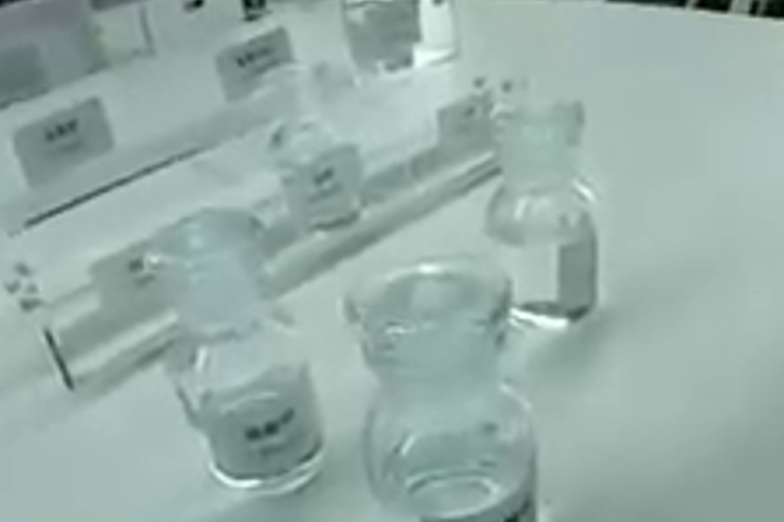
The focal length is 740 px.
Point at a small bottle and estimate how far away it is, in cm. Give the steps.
Location: (537, 208)
Edges: (542, 103), (542, 324)
Span in the image = 324 - 103 = 221 px
Real span ≈ 9.3 cm
Distance from the camera = focal length × real span / span in the image = 740 × 9.3 / 221 = 31.1 cm
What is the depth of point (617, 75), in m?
0.659
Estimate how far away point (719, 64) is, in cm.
65.8
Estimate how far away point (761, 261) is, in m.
0.336
